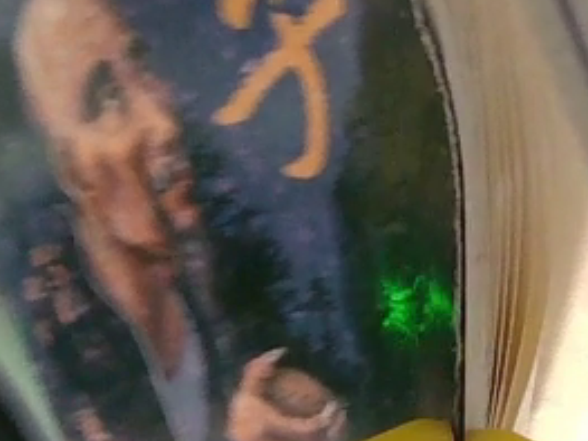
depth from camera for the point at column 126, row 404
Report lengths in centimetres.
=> Estimated at 18.4 cm.
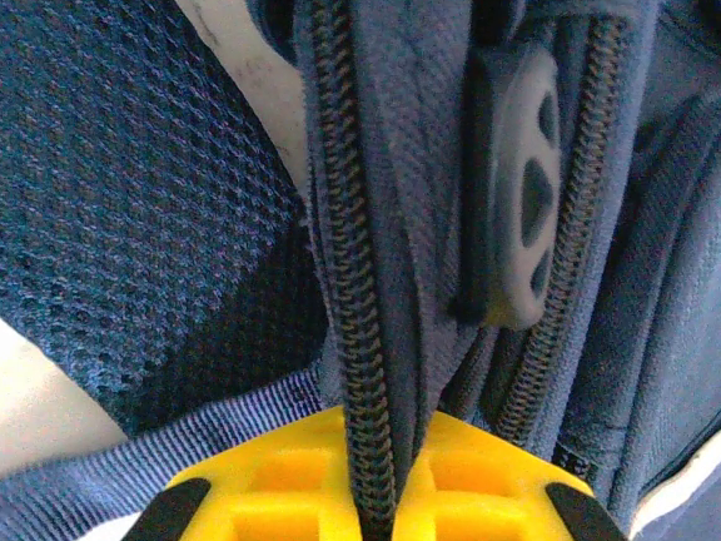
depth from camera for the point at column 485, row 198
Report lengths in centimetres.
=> Estimated at 6.1 cm.
